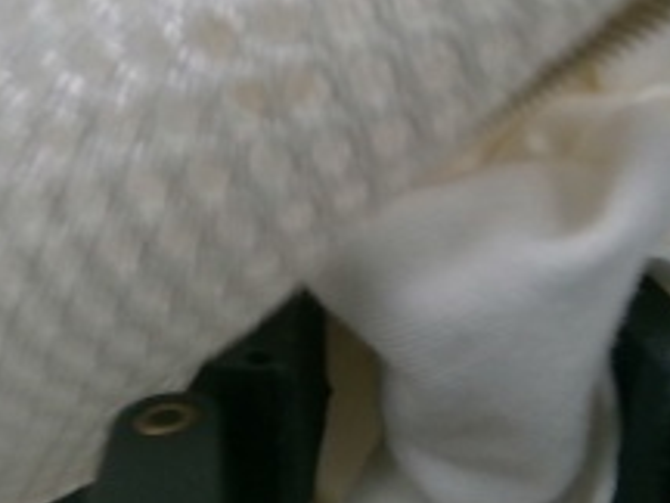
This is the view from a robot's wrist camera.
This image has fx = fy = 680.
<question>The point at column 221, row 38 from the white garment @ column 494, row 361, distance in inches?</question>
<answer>1.9 inches</answer>
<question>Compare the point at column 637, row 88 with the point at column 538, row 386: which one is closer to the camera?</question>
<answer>The point at column 538, row 386</answer>
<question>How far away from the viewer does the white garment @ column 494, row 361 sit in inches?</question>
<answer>2.9 inches</answer>
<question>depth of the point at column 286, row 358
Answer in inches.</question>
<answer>3.0 inches</answer>
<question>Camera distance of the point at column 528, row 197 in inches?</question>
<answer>3.2 inches</answer>
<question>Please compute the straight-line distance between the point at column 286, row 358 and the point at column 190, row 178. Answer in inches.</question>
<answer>0.9 inches</answer>
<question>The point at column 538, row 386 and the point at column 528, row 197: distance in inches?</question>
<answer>0.9 inches</answer>
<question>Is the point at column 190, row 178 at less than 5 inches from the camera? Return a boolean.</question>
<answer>True</answer>
